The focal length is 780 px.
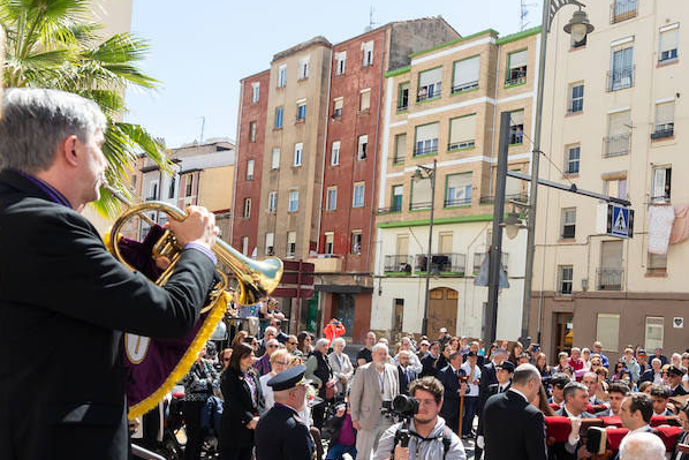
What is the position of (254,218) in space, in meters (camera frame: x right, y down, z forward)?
(-5.34, -0.61, 49.70)

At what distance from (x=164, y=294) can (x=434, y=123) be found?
3831 cm

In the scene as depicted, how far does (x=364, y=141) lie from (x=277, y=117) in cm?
766

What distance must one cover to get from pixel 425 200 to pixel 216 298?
37.1 meters

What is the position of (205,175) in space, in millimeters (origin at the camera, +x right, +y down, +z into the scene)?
(-9204, -3577, 55891)

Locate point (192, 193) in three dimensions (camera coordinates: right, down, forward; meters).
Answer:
(-10.11, -2.40, 56.16)

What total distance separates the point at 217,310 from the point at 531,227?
14578 mm

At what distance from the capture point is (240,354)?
26.5 feet

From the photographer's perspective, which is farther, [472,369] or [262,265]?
[472,369]

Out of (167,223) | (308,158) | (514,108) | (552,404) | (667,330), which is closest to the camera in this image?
(167,223)

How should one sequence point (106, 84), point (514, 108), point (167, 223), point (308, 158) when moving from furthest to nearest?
point (308, 158)
point (514, 108)
point (106, 84)
point (167, 223)

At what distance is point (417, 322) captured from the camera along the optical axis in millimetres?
38537

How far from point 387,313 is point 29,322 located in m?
39.1

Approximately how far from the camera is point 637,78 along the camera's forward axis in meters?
29.5

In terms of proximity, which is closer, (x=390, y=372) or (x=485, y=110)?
(x=390, y=372)

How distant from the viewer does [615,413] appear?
8555 millimetres

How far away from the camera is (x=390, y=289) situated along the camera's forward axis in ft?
134

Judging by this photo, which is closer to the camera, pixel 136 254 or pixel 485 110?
pixel 136 254

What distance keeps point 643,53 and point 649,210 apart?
5979 millimetres

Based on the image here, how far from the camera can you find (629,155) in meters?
29.6

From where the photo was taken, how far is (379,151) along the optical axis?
140ft

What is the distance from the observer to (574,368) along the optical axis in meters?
15.4

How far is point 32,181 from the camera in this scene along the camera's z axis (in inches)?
65.4
